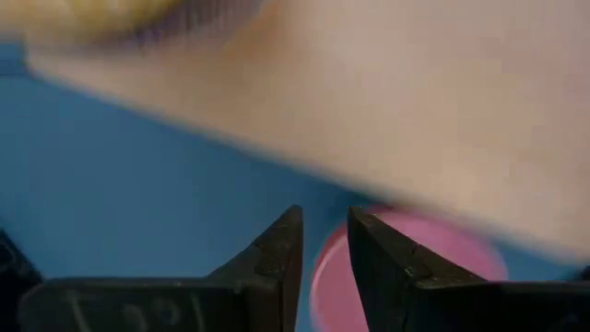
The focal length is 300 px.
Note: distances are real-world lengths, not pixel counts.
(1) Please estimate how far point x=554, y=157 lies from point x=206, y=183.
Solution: About 301 mm
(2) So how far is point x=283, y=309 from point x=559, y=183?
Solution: About 224 mm
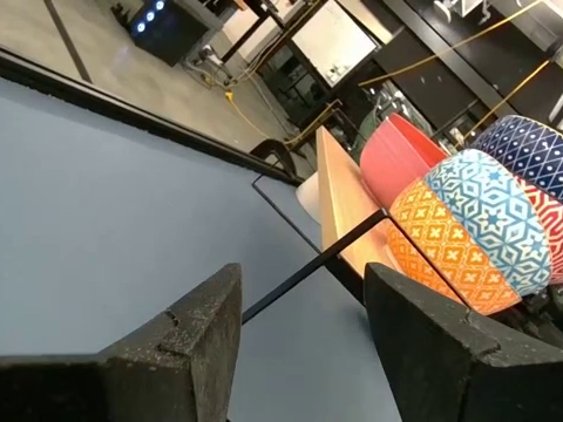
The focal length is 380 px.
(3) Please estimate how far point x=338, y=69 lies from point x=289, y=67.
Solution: About 396 mm
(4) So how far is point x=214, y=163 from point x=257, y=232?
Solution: About 127 mm
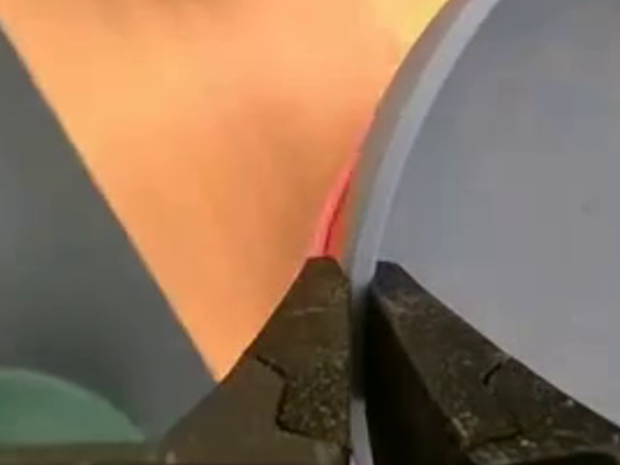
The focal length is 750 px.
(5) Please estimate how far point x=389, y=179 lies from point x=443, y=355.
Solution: About 28 mm
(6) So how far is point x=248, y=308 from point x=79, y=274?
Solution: About 123 mm
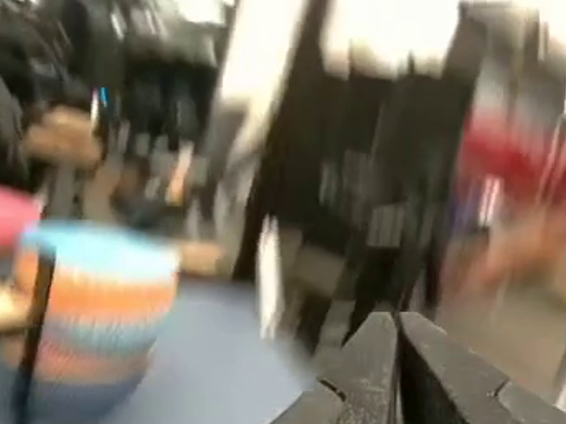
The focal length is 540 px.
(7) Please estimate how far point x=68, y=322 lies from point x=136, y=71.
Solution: About 2879 mm
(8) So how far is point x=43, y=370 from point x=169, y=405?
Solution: About 143 mm
